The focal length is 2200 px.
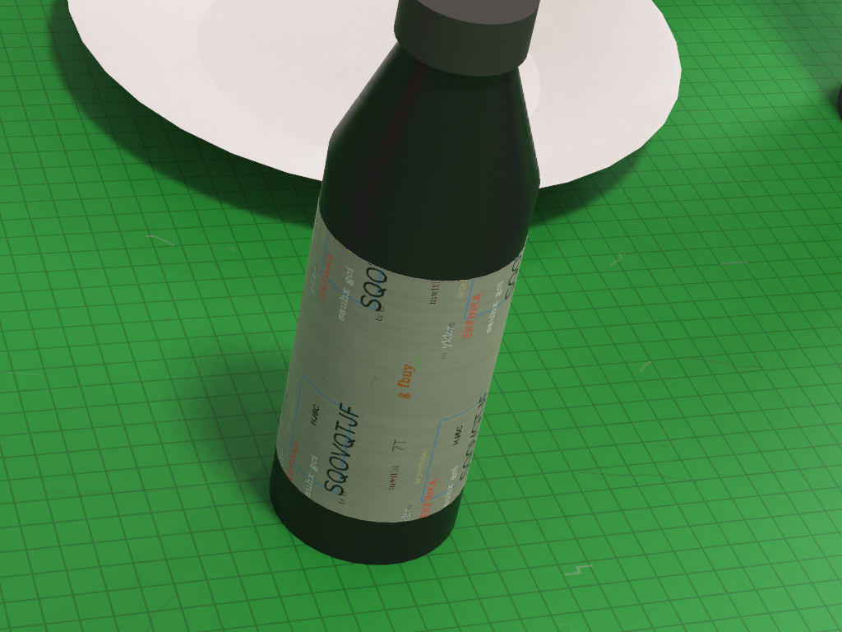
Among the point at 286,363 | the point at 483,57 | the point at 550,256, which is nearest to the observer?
the point at 483,57

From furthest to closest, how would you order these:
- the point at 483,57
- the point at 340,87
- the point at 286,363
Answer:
the point at 340,87
the point at 286,363
the point at 483,57

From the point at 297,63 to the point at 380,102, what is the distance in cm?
23.7

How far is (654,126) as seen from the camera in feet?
2.262

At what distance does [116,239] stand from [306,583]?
142mm

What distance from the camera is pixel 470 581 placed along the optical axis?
1.802 feet

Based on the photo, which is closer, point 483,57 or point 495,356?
point 483,57

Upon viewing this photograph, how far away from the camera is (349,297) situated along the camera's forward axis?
502 mm

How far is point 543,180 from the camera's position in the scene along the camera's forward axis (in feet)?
2.150

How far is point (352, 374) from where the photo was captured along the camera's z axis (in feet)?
1.682

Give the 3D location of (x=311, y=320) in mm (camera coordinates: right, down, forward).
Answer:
(-26, 1, 517)

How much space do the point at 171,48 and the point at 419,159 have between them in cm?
24.3

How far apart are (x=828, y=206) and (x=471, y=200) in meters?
0.258

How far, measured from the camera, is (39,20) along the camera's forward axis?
2.350ft

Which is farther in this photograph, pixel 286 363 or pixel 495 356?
pixel 286 363

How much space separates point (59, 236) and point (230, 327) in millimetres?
60

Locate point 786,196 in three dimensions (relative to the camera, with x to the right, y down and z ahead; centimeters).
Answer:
(11.8, -3.9, 71.1)

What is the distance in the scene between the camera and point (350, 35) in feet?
2.410

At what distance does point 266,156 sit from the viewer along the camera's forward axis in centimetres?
64.3

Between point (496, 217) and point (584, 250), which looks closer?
point (496, 217)

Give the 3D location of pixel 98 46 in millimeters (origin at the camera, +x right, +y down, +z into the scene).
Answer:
(-99, -82, 671)

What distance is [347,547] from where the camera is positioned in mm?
545

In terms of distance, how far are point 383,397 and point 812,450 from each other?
6.10 inches
